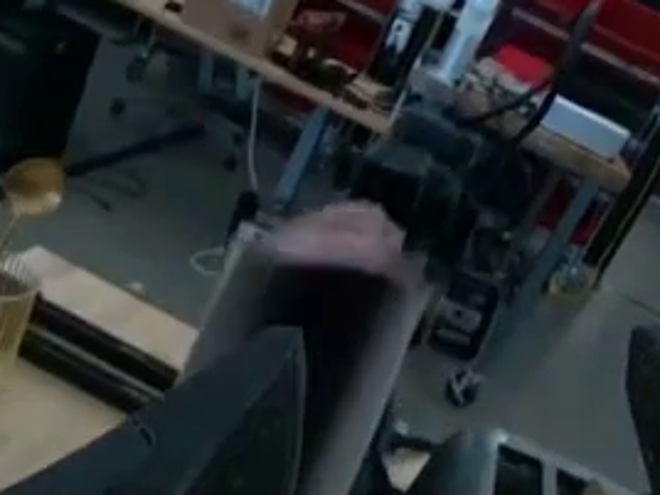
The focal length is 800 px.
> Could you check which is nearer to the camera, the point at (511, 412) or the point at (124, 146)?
point at (511, 412)
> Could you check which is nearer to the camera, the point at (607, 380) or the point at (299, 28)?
point at (299, 28)
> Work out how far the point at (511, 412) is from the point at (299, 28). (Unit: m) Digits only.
1.6
